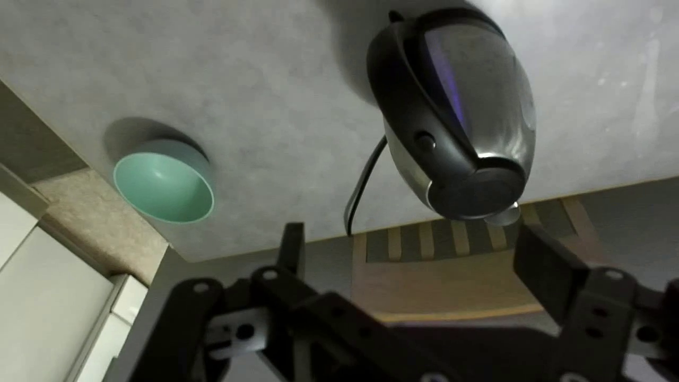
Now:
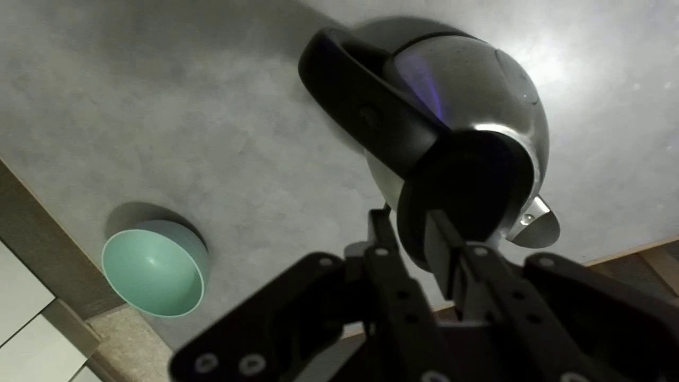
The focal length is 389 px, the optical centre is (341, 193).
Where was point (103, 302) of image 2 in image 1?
[49, 168]
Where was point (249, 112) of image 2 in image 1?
[267, 52]
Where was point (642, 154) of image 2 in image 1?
[587, 131]
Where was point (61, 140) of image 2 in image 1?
[55, 49]
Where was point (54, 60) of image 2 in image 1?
out of view
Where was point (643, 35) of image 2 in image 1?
[621, 42]
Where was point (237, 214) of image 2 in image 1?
[242, 138]
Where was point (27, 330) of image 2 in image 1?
out of view
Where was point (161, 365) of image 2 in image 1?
[116, 228]
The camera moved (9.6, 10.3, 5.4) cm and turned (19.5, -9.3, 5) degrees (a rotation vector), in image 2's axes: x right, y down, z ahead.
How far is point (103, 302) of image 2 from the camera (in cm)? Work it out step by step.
In image 1: (49, 168)
Lens distortion: small
Corrected for the turn = (49, 168) rotated by (-19.5, 9.3, -5) degrees = (132, 321)
Parallax in x = 132 - 103 = 29 px
Pixels from centre = 132 - 341 = -209 px
Depth = (focal length * move right - pixels from centre * move ahead) / parallax = (389 * 9.6 - (-209) * 5.4) / 29 = (3734.4 - (-1128.6)) / 29 = 4863 / 29 = 167.7 cm
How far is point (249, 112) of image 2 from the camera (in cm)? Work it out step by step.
In image 1: (267, 52)
Lens distortion: small
Corrected for the turn = (267, 52) rotated by (-19.5, 9.3, -5) degrees = (328, 195)
Parallax in y = 195 - 112 = 83 px
Pixels from centre = 195 - 193 = 2 px
Depth = (focal length * move down - pixels from centre * move ahead) / parallax = (389 * 10.3 - 2 * 5.4) / 83 = (4006.7 - 10.8) / 83 = 3995.9 / 83 = 48.1 cm
